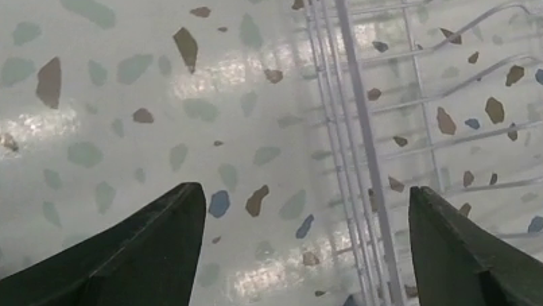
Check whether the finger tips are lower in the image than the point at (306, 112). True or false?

True

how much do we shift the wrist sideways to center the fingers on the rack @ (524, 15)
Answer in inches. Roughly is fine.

Right 6 in

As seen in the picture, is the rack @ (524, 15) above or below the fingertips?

Above

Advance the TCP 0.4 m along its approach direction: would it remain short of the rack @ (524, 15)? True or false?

False

